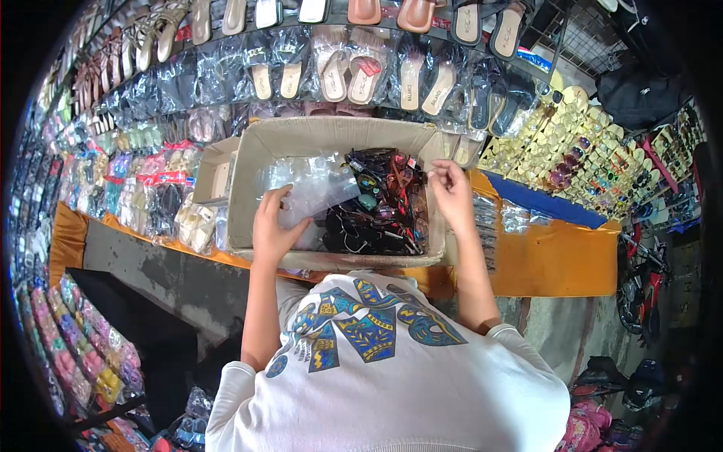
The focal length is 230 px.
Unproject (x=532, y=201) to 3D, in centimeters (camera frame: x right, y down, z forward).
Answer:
(78.6, -14.3, 87.6)

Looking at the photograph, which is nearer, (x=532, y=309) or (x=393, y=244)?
(x=393, y=244)

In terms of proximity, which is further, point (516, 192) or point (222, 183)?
point (516, 192)

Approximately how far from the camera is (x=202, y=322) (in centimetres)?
133.9

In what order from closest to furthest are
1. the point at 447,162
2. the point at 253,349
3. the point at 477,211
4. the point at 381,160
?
the point at 253,349 → the point at 447,162 → the point at 381,160 → the point at 477,211

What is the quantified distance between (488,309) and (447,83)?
1.722 ft

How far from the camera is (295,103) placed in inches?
26.38

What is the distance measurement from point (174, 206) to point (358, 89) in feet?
2.927

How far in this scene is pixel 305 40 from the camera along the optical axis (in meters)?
0.392

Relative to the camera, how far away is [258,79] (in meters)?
0.484

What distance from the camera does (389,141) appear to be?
64.0cm

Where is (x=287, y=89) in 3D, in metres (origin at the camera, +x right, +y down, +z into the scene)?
(-0.206, -0.379, 0.507)

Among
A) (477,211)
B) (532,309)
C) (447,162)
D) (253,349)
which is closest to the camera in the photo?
(253,349)

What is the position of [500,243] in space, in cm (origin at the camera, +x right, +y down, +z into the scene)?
(56.4, 4.6, 85.0)

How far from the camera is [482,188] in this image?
34.18 inches

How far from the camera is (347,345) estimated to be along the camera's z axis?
22.7 cm

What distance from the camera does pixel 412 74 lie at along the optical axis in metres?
0.436

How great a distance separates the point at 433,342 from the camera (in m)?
0.212

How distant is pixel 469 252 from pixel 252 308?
1.403ft

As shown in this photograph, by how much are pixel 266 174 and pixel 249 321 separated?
1.512 feet

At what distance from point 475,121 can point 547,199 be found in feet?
2.246

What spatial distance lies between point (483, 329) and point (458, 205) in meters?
0.250

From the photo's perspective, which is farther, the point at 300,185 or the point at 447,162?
the point at 300,185
